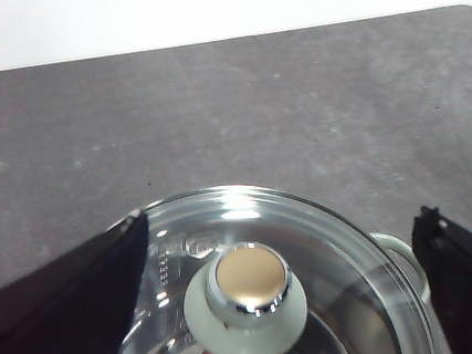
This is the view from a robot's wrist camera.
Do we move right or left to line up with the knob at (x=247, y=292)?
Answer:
left
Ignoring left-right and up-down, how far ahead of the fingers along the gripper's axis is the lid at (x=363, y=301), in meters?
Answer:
around 0.180 m
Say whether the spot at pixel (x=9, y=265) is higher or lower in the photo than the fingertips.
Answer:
lower
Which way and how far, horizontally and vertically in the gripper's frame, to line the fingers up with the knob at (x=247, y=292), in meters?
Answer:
left: 0.018 m and down: 0.100 m
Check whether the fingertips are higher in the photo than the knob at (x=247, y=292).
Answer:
yes
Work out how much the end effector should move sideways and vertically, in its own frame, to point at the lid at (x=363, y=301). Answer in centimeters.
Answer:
right: 5.8 cm and down: 17.4 cm
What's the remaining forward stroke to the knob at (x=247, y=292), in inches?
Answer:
around 3.8 in
